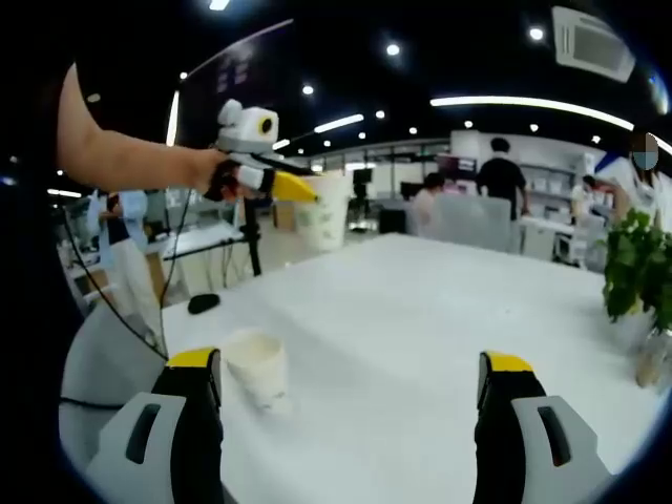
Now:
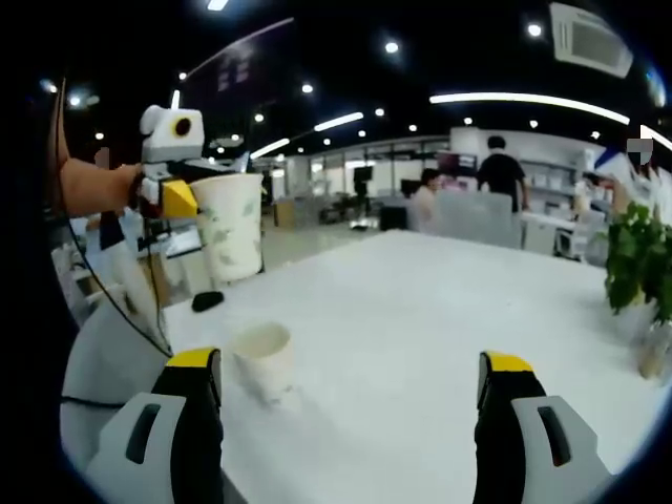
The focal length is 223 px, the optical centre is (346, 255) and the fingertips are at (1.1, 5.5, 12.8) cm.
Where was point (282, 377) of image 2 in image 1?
[274, 383]
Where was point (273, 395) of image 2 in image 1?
[264, 401]
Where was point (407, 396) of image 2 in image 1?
[403, 401]
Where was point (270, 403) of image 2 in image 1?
[262, 408]
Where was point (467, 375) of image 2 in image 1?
[466, 377]
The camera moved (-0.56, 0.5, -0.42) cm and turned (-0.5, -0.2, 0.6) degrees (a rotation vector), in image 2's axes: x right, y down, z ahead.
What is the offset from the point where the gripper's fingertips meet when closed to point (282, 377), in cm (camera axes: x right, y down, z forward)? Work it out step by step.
Same point in image 1: (274, 383)
Lens distortion: too large to triangulate
Depth by eye ≈ 21.7 cm
Right of the camera ≈ -7.2 cm
Down from the camera ≈ 13.7 cm
From the fingertips = (right, down, depth) − fingertips = (-7.2, 13.7, 21.7) − (1.1, 5.5, 12.8) = (-8.3, 8.2, 8.9) cm
Between the fingers? no
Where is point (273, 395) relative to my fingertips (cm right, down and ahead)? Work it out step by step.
Same point in image 1: (264, 401)
Lens distortion: too large to triangulate
Depth by eye ≈ 21.9 cm
Right of the camera ≈ -8.8 cm
Down from the camera ≈ 16.8 cm
From the fingertips = (right, down, depth) − fingertips = (-8.8, 16.8, 21.9) − (1.1, 5.5, 12.8) = (-9.9, 11.3, 9.1) cm
Between the fingers? no
